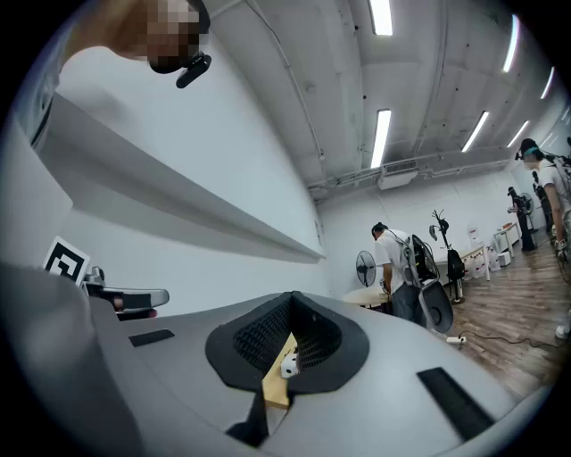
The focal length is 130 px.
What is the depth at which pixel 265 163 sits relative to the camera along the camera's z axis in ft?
3.216

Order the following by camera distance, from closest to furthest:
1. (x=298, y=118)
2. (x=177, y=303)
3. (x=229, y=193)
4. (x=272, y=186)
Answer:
(x=177, y=303), (x=229, y=193), (x=272, y=186), (x=298, y=118)

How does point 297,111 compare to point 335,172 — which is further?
point 335,172

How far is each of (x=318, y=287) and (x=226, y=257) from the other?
6.856ft

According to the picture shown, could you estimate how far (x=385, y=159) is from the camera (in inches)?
104.04

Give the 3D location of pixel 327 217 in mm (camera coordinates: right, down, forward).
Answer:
(1059, -248, 3586)

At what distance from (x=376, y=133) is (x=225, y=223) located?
7.541 ft

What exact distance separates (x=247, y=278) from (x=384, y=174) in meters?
3.339

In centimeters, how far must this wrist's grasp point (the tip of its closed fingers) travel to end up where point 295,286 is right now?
137.4

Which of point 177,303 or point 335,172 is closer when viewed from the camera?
point 177,303

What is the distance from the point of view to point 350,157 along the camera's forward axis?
8.013 ft

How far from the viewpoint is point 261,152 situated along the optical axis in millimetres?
966

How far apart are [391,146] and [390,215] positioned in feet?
5.405

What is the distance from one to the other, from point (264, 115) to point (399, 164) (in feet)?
9.698

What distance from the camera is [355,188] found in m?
3.444

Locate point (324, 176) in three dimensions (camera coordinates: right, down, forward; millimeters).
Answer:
(758, -1077, 2747)

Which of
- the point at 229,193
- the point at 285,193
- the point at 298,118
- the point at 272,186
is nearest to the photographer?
the point at 229,193

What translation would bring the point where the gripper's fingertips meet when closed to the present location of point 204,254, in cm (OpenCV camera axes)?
(-34.4, 6.5, 39.6)

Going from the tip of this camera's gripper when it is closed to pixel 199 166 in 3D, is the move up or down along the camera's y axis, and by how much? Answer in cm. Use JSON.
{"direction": "up", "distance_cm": 25.6}

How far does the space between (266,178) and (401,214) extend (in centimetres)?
353.6

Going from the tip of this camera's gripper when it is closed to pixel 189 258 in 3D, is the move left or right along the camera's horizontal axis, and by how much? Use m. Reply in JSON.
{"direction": "left", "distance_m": 0.366}

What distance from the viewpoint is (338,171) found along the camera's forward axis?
282.6 centimetres

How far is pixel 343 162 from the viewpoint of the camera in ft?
8.367

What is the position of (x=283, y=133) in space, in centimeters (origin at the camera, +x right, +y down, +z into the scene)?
(-8.5, -138.4, 177.5)

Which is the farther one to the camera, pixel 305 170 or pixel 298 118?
pixel 305 170

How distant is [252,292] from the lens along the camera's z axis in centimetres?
71.5

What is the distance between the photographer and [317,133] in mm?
1933
